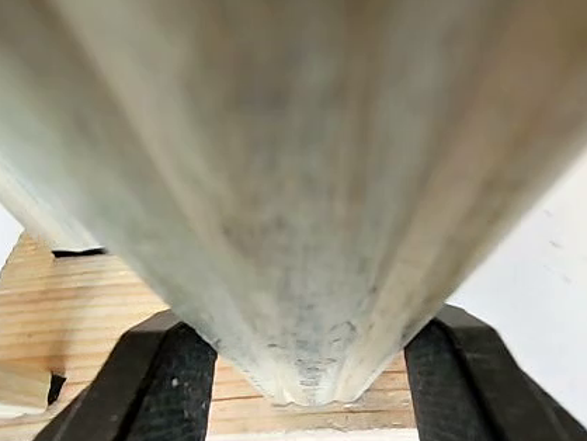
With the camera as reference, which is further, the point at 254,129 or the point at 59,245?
the point at 59,245

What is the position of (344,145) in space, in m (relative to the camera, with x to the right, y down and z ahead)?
(0.005, -0.007, 0.043)

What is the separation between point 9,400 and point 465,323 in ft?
0.58

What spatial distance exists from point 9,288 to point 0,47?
0.740 feet

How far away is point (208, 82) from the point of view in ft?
0.13

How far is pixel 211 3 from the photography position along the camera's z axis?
1.38 inches

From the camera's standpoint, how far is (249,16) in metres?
0.04

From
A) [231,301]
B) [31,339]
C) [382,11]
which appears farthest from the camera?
[31,339]

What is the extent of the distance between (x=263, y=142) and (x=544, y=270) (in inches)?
8.94

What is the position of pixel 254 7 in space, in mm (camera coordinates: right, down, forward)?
(-3, -16, 35)

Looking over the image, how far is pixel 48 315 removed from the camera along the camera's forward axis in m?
0.21

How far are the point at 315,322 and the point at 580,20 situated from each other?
0.154 feet

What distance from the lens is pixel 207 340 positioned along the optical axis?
7.8cm

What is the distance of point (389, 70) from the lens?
0.04 meters

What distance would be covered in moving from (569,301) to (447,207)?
0.20 metres

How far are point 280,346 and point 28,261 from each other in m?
0.21

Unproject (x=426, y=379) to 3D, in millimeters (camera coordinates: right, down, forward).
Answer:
(25, 30, 78)

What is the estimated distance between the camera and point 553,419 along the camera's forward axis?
5.7cm

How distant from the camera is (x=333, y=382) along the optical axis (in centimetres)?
8.9

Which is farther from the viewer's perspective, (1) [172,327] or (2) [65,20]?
(1) [172,327]

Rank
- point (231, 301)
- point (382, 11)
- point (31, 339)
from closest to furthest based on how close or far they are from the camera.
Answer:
point (382, 11), point (231, 301), point (31, 339)

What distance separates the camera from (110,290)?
210 millimetres

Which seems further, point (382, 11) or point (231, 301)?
point (231, 301)
